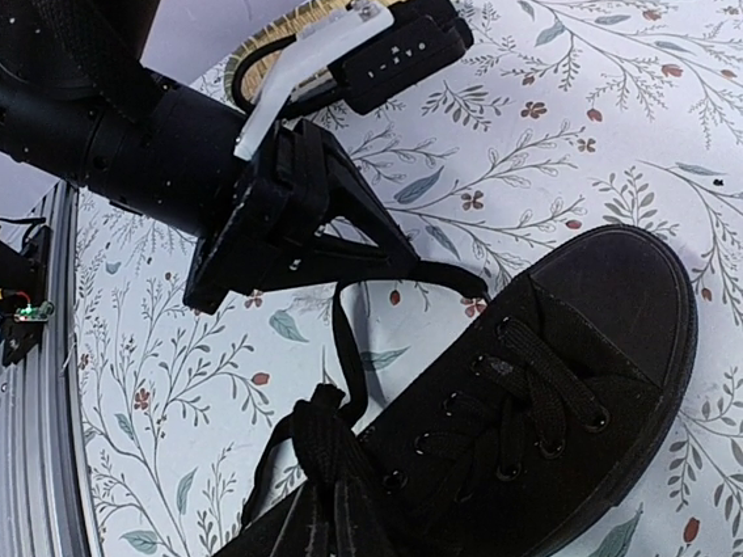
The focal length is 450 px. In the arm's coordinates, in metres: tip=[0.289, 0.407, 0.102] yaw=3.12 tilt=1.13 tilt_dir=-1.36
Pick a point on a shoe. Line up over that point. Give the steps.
Shoe: at (537, 420)
Going straight down, the gripper lands at: (386, 506)
Gap right in the picture ≈ 0.049 m
Gap up in the picture ≈ 0.021 m
Picture right, in the arm's axes = (cos(yaw), sin(yaw)) = (cos(3.12), sin(3.12)) = (-1.000, 0.022)
Picture up, in the arm's axes = (-sin(yaw), cos(yaw)) = (-0.022, -1.000)
Move = gap right · picture right + gap up · picture up = 0.049 · (-1.000, 0.022) + 0.021 · (-0.022, -1.000) = (-0.049, -0.020) m
Target = tip + move = (0.289, 0.407) + (-0.049, -0.020) = (0.240, 0.387) m
Length of the move = √((-0.049)² + (-0.020)²) = 0.053 m
Lined up before the move (within 0.02 m)? 0.053 ≥ 0.02, so no
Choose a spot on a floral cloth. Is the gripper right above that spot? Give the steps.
Floral cloth: at (590, 112)
Going straight down, the gripper lands at: (386, 506)
Gap right in the picture ≈ 0.134 m
Gap up in the picture ≈ 0.193 m
Picture right, in the arm's axes = (cos(yaw), sin(yaw)) = (cos(3.12), sin(3.12)) = (-1.000, 0.022)
Picture up, in the arm's axes = (-sin(yaw), cos(yaw)) = (-0.022, -1.000)
Move = gap right · picture right + gap up · picture up = 0.134 · (-1.000, 0.022) + 0.193 · (-0.022, -1.000) = (-0.138, -0.190) m
Target = tip + move = (0.289, 0.407) + (-0.138, -0.190) = (0.151, 0.217) m
Length of the move = √((-0.138)² + (-0.190)²) = 0.235 m
Lined up (within 0.02 m)? 0.235 ≥ 0.02, so no
